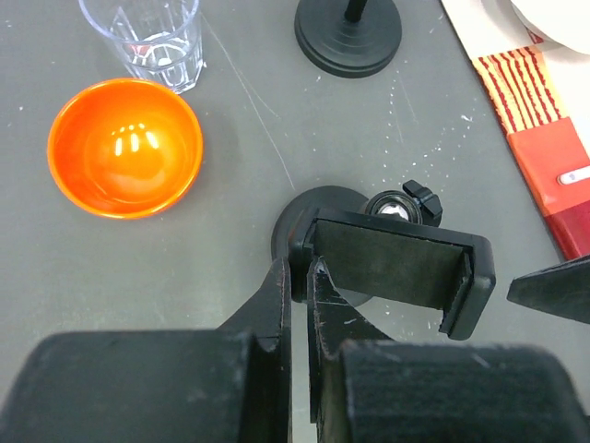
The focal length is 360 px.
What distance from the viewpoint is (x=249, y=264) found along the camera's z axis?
0.32 m

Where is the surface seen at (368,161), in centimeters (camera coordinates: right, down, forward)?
(6.8, -6.0, 35.6)

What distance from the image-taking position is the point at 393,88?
374 mm

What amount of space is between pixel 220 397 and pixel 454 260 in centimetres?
11.6

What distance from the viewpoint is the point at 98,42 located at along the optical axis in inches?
13.49

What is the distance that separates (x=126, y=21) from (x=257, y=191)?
18.0cm

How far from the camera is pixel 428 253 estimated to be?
131 mm

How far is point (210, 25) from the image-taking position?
362 millimetres

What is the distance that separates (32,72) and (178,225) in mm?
198

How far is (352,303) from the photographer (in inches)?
12.77

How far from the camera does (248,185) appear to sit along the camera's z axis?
33.6 cm

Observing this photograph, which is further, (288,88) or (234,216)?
(288,88)

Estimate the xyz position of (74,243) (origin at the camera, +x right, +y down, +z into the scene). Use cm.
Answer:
(-19.4, 1.8, 30.7)

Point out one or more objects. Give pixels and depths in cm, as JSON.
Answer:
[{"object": "ball-jointed cradle", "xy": [396, 268], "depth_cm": 13.9}]

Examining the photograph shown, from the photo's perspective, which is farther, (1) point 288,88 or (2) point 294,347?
(1) point 288,88

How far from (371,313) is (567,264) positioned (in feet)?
0.61

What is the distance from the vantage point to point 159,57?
0.28 meters

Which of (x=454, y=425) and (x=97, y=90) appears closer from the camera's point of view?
(x=454, y=425)
